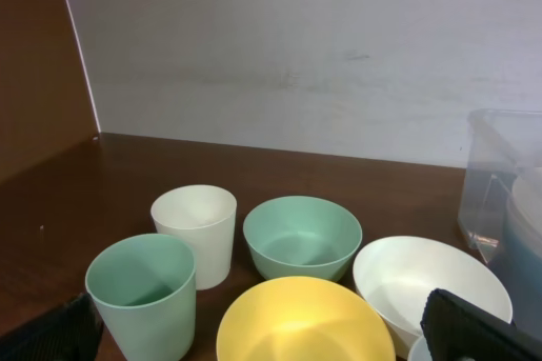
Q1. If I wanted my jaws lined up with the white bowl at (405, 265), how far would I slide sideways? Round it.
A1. 14 centimetres to the right

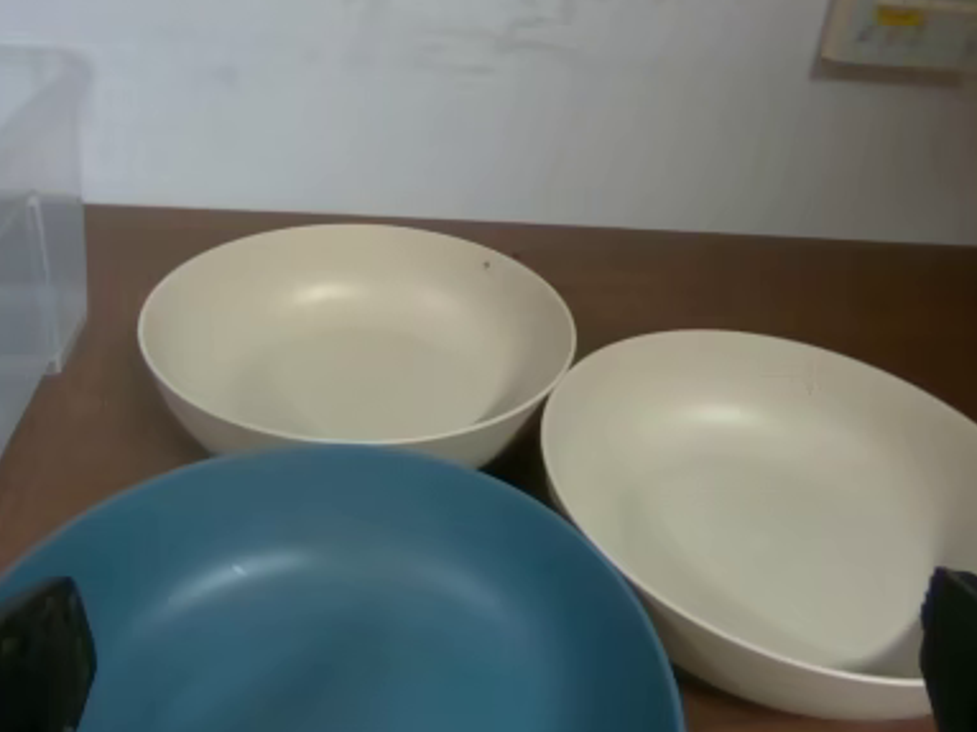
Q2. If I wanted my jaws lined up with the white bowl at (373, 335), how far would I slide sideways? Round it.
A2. 7 centimetres to the left

